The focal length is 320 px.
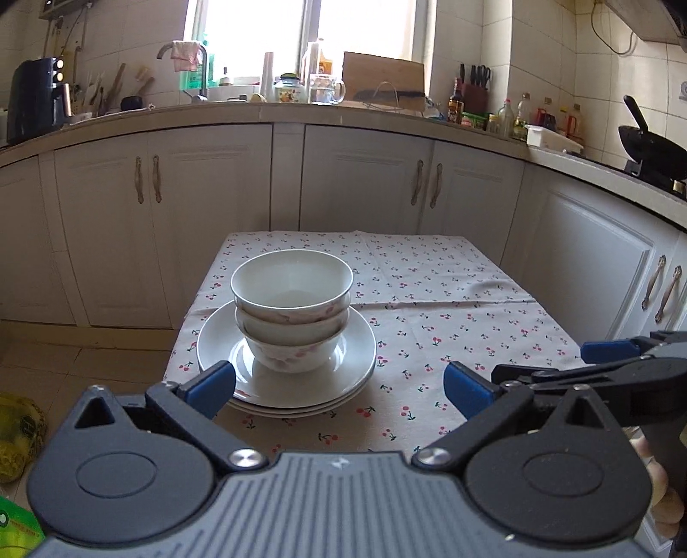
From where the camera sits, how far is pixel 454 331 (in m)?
0.421

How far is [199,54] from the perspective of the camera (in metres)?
0.876

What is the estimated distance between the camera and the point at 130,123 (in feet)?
2.130

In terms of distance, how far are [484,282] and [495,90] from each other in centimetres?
109.1

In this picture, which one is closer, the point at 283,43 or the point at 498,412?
the point at 498,412

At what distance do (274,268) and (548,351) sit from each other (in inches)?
15.16

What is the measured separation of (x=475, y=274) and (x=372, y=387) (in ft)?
1.212

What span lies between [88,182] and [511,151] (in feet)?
4.409

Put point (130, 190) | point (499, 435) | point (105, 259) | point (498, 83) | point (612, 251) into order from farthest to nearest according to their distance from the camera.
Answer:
point (498, 83), point (105, 259), point (130, 190), point (612, 251), point (499, 435)

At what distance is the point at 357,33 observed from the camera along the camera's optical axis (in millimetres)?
1121

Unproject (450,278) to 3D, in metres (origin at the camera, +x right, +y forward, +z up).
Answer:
(0.199, 0.560, 0.019)

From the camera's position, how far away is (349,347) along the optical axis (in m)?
0.334

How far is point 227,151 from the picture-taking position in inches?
31.02

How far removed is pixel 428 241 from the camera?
2.324ft

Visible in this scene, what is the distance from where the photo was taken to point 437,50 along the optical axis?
3.646 feet

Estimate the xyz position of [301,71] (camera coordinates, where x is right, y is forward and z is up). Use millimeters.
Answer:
(-173, 1163, 948)

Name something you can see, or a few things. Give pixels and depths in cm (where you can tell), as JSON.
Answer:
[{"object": "black wok", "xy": [649, 146]}, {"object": "cluttered counter", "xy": [343, 111], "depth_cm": 74.6}]

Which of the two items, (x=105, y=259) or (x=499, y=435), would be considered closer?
(x=499, y=435)
